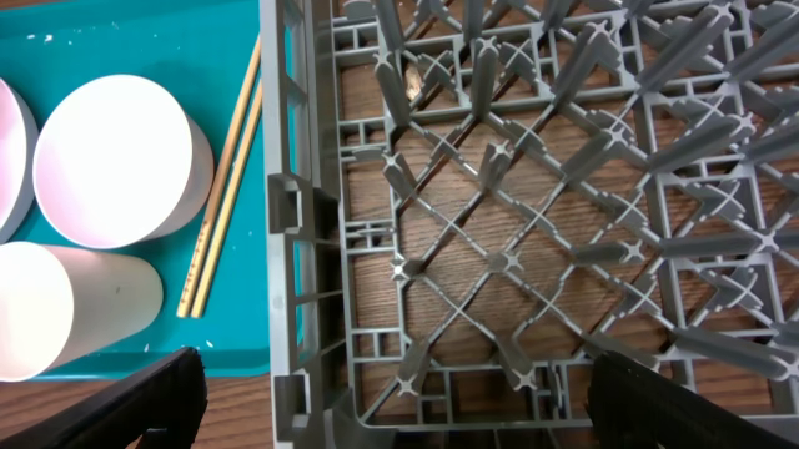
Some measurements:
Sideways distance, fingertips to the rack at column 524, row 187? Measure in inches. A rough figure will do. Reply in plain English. The off-center distance of the rack at column 524, row 187 from the gripper centerline is 3 inches right.
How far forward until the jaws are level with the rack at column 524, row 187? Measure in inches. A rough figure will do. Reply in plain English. In the pointing direction, the distance still to close between the jaws and the rack at column 524, row 187 is 7 inches.
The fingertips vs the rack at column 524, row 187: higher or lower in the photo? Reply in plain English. In the photo, the fingertips appear lower than the rack at column 524, row 187.
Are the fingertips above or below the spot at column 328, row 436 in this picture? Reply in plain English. The fingertips appear above the spot at column 328, row 436 in the picture.
